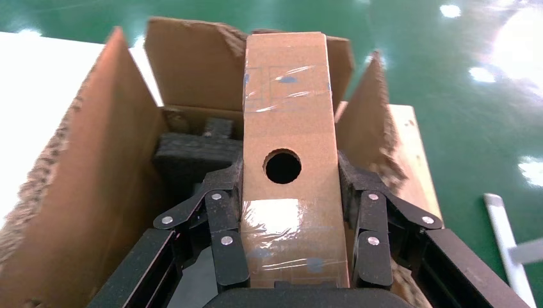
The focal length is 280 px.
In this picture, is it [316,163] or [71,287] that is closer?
[316,163]

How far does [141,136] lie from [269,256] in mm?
306

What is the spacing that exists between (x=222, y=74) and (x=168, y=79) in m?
0.08

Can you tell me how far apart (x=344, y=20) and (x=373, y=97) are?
1.54m

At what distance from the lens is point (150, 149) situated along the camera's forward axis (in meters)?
0.41

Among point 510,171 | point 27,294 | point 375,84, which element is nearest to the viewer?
point 27,294

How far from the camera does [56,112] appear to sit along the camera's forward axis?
43.1 cm

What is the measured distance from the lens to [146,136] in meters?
0.39

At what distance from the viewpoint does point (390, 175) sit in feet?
0.82

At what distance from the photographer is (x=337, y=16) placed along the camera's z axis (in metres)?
1.63

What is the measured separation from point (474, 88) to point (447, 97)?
194 mm

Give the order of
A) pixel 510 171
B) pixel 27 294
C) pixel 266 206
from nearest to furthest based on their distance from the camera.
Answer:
pixel 266 206 < pixel 27 294 < pixel 510 171

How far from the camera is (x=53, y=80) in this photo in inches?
17.90

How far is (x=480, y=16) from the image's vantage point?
1.76m

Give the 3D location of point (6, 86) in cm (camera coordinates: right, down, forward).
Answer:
(-42.8, -11.3, 44.4)

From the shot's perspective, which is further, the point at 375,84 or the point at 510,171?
the point at 510,171

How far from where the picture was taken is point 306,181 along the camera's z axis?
14.5 cm

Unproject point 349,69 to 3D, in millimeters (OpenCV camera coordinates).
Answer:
(95, -109, 348)

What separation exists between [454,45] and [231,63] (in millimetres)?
1791

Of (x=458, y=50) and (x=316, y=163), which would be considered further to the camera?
(x=458, y=50)

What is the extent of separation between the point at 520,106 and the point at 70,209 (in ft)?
6.51

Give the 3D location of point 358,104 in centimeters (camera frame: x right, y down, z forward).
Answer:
(10.7, -6.6, 35.2)

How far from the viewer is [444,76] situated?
152.9 cm
